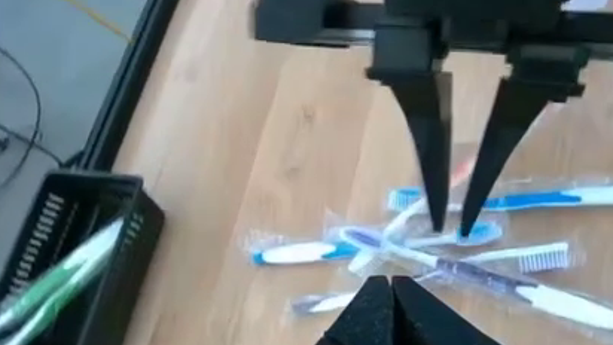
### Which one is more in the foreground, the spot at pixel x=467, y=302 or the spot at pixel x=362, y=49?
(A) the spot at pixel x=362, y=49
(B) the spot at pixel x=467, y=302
(B) the spot at pixel x=467, y=302

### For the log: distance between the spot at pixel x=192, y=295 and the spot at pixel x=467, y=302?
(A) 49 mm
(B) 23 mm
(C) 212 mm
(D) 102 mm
(C) 212 mm

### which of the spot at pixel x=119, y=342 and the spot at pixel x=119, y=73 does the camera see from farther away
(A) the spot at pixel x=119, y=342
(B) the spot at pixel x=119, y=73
(B) the spot at pixel x=119, y=73

